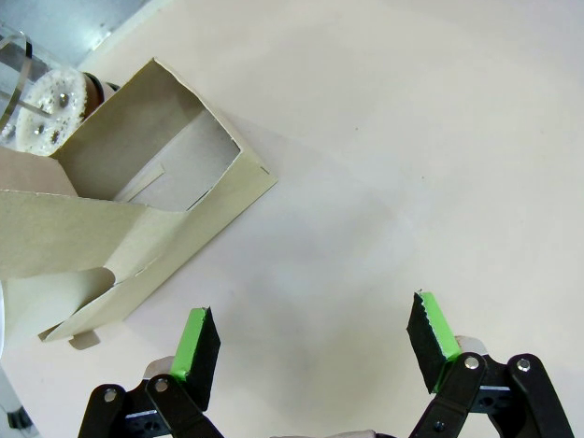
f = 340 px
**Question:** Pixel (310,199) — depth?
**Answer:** 23.8 centimetres.

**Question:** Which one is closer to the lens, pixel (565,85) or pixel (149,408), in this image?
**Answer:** Pixel (149,408).

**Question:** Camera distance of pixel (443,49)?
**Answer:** 23.2 centimetres.

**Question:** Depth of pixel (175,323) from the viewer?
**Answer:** 24.7 centimetres.

